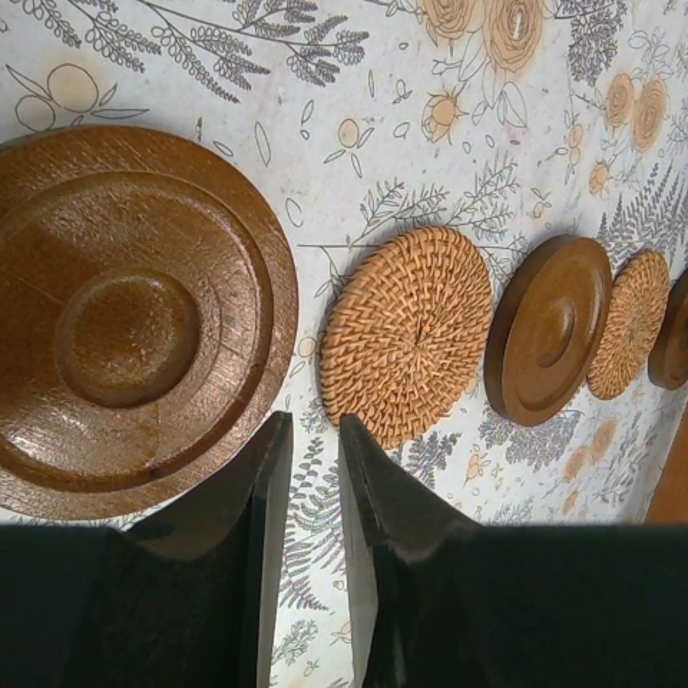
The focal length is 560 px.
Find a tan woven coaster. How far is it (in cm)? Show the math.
Position in the image: (642, 285)
Opposite edges: (610, 397), (653, 251)
Size in the image = sqrt((653 - 610)^2 + (397 - 251)^2) = 152 px
Actual size ≈ 10.5 cm
Depth = focal length * actual size / size in the image = 560 * 10.5 / 152 = 38.7 cm
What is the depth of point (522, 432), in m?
0.34
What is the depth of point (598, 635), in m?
0.03
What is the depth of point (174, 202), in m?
0.15
